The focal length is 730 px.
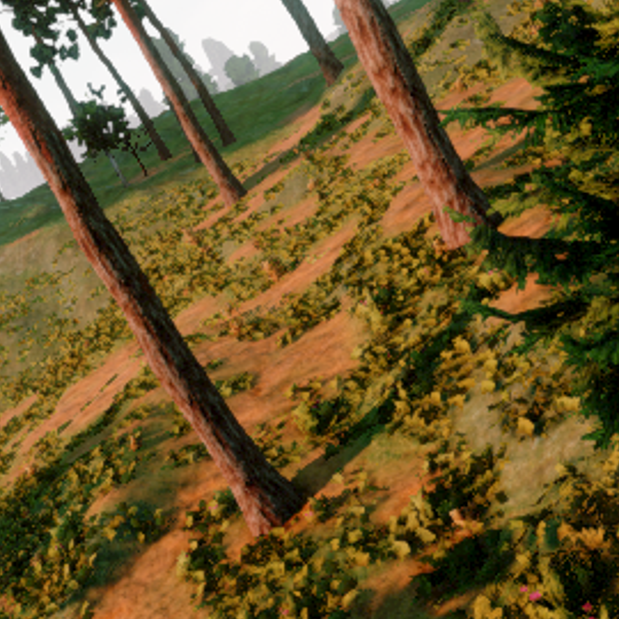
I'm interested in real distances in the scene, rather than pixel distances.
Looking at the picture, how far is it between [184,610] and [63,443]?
10.4 m

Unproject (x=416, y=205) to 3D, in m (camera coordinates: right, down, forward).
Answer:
(2.40, -2.42, 17.73)

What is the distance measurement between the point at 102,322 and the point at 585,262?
2750cm

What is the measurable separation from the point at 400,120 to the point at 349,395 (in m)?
4.95

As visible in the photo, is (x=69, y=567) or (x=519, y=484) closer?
(x=519, y=484)

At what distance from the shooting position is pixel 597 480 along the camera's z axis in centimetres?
693

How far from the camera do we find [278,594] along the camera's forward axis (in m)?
8.61

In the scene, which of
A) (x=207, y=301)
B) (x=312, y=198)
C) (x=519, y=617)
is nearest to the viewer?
(x=519, y=617)

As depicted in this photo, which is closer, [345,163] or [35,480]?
[35,480]

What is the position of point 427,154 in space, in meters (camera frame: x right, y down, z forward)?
(2.02, -2.73, 13.46)

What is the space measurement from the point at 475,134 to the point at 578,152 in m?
19.1

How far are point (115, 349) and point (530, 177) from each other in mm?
15622

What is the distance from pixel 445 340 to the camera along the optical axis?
11.4 m

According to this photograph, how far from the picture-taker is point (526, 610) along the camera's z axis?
647 centimetres

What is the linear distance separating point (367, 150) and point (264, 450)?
51.8 ft

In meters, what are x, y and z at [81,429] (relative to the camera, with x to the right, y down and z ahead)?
(-6.07, 3.21, 18.70)

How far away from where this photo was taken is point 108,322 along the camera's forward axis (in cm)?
2787

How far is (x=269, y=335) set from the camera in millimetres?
17554

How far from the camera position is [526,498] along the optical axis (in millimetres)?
7619

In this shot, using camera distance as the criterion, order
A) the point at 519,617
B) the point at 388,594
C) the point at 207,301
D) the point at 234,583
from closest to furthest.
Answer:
the point at 519,617 → the point at 388,594 → the point at 234,583 → the point at 207,301

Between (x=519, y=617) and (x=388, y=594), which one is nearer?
(x=519, y=617)

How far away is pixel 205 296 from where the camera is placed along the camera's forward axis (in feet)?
76.3

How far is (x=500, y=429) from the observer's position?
346 inches
